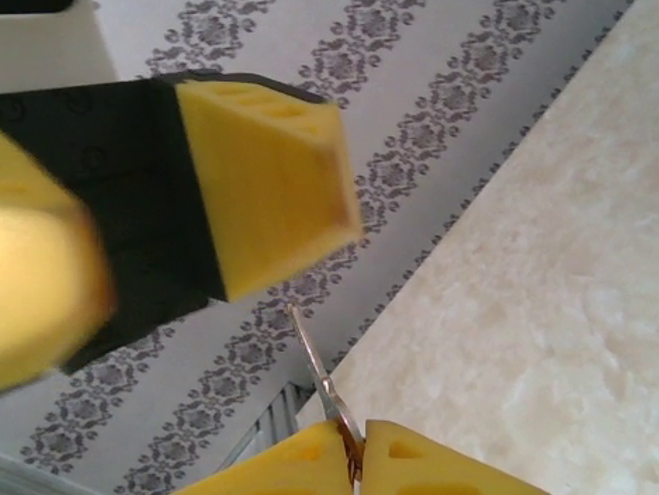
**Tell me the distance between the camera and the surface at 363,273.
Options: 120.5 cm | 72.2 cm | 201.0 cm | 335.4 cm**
72.2 cm

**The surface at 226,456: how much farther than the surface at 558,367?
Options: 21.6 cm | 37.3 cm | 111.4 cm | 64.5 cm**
37.3 cm

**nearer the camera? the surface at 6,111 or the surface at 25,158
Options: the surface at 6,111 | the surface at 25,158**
the surface at 25,158

